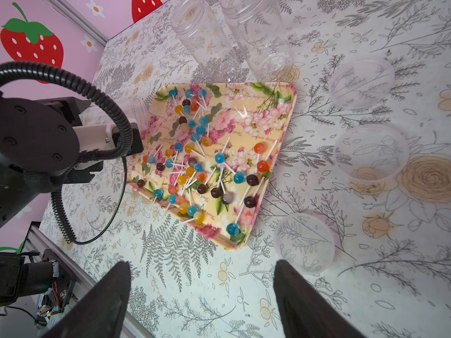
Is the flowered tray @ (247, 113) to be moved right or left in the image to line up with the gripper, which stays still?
left

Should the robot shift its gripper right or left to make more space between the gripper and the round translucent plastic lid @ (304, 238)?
left

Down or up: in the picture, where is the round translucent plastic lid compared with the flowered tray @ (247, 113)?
down

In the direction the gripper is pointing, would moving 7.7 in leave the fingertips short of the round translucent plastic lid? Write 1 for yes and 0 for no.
0

